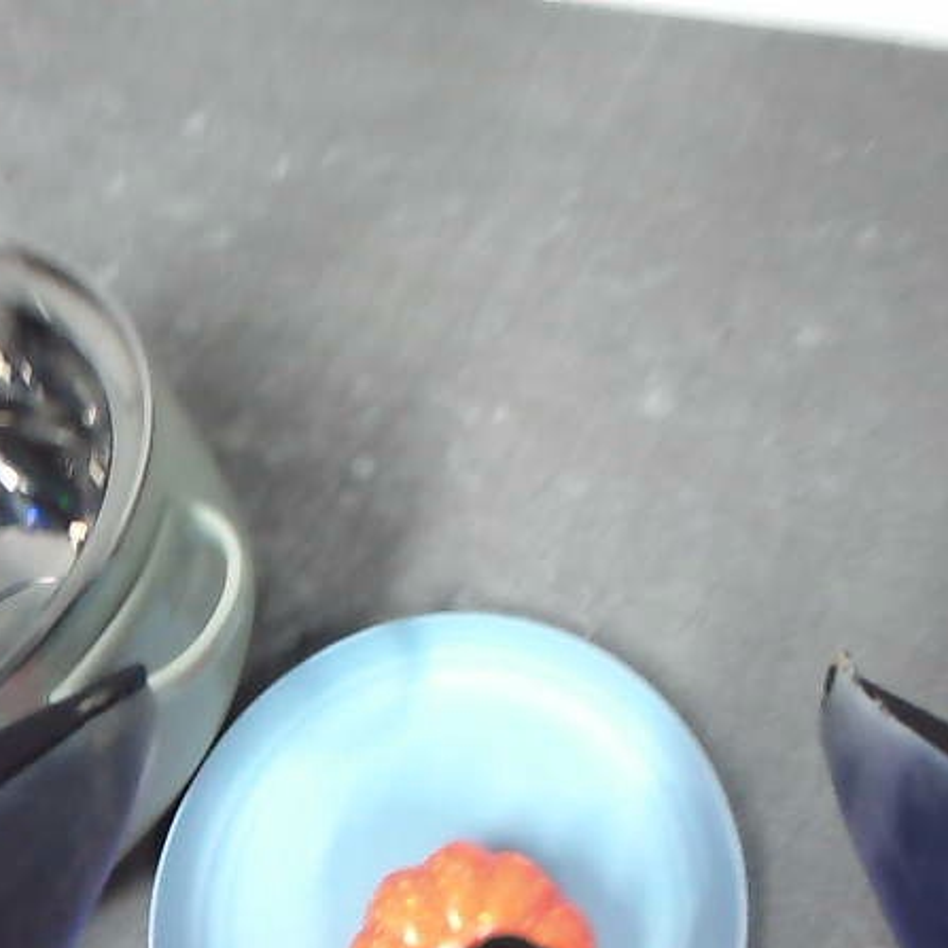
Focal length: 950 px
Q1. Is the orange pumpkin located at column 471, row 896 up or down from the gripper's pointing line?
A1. down

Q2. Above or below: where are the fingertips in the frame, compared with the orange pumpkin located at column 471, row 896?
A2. above

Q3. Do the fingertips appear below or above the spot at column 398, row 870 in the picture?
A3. above

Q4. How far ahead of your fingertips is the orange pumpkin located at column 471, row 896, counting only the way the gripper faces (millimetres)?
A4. 111

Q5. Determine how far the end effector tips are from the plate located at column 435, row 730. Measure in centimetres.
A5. 25.0

